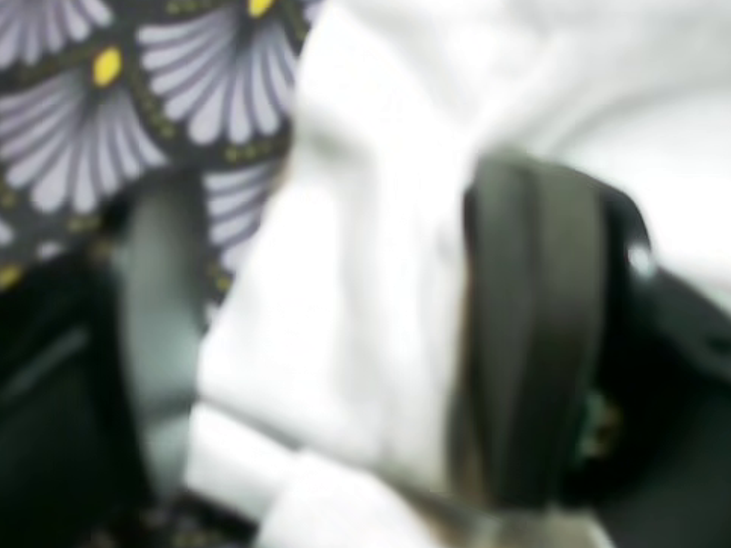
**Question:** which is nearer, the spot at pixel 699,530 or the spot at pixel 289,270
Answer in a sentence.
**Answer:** Comparing the spot at pixel 699,530 and the spot at pixel 289,270, the smaller distance from the camera belongs to the spot at pixel 699,530.

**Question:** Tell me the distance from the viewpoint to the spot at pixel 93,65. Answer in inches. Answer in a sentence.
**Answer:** The z-distance from the camera to the spot at pixel 93,65 is 5.2 inches.

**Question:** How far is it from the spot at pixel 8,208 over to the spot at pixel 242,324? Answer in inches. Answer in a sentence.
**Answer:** A string stretched from the spot at pixel 8,208 to the spot at pixel 242,324 would measure 1.9 inches.

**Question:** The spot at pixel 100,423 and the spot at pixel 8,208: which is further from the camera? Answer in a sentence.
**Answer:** Between the spot at pixel 8,208 and the spot at pixel 100,423, the one that lies farther from the camera is the spot at pixel 8,208.

